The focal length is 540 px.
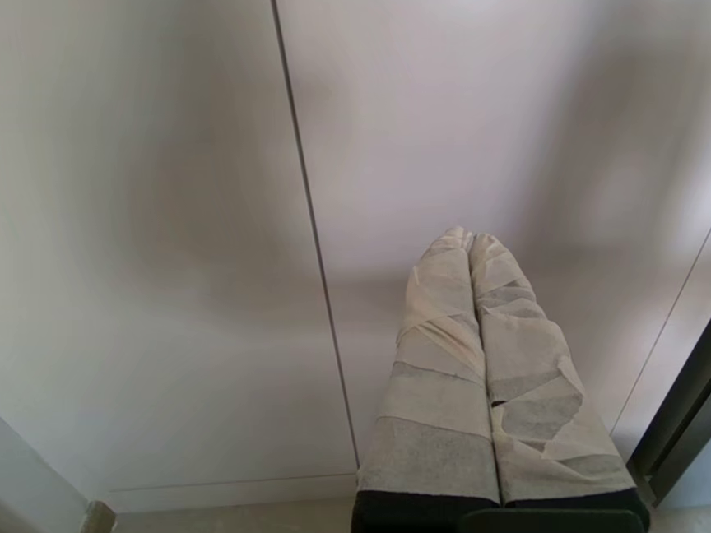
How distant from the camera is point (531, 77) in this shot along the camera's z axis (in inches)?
18.56

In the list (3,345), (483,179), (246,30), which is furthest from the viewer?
(3,345)

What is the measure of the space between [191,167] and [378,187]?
182mm

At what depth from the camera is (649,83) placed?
47.2 cm

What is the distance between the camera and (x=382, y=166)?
0.540 metres

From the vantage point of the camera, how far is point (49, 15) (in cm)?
44.9

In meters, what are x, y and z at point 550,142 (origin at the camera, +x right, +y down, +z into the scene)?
(0.192, -0.123, 0.518)

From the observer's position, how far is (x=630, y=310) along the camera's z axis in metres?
0.704

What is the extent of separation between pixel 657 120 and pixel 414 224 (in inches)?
10.46

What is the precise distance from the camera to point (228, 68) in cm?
47.4

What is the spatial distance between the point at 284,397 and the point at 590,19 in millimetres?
656

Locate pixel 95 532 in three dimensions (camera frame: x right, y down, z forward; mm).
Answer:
(-508, 525, 1116)

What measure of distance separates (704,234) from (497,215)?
264 mm

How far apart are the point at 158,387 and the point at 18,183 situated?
0.367 meters

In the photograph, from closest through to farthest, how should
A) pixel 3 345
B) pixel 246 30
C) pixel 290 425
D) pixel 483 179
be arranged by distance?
pixel 246 30 < pixel 483 179 < pixel 3 345 < pixel 290 425

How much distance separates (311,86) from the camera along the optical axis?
0.483 m

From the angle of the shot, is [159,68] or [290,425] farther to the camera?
[290,425]

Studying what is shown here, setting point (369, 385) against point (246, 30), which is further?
point (369, 385)

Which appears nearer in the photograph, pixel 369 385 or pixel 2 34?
pixel 2 34

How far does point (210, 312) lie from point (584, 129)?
1.597ft

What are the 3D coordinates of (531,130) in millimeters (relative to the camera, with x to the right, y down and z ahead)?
(169, -132, 508)

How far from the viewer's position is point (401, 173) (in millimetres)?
547

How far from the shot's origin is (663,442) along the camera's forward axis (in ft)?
3.114
